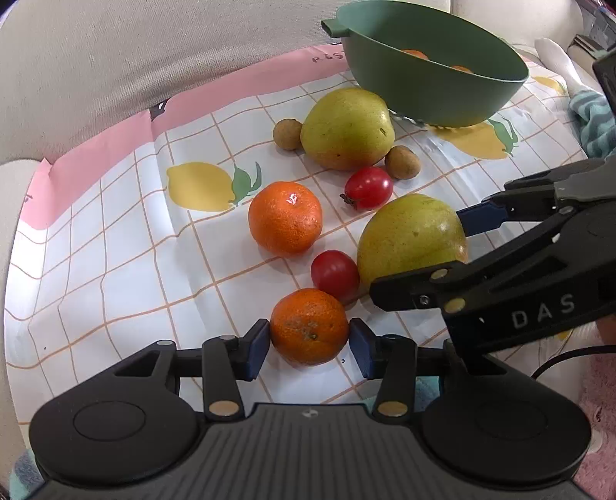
The point at (x=233, y=296) from the point at (x=399, y=173), distance?
(A) 1.2 inches
(B) 5.8 inches
(C) 2.6 inches
B
Can you tell if the point at (x=176, y=64) is more than 6.3 inches away from the camera?
(A) No
(B) Yes
B
what is distance of the point at (x=118, y=60) to the camera
(A) 95.3 inches
(B) 9.1 inches
(C) 43.6 inches
(D) 19.9 inches
B
I'd like the distance from the camera to the point at (x=362, y=43).
(A) 6.9 inches
(B) 12.1 inches
(C) 3.9 inches
A
distance camera the point at (x=399, y=173)
(A) 3.7 inches
(B) 7.9 inches
B
How far does the point at (x=233, y=296) lie from the point of view of this shot?
(A) 11.6 inches
(B) 7.0 inches
B
Guess how far the point at (x=236, y=304) is from the lens.
(A) 14.5 inches
(B) 30.4 inches
(C) 6.9 inches
(D) 3.3 inches
C
Say how far the point at (x=362, y=43) is from the point at (x=236, y=304).
(A) 8.4 inches
(B) 15.9 inches
(C) 30.0 inches
A
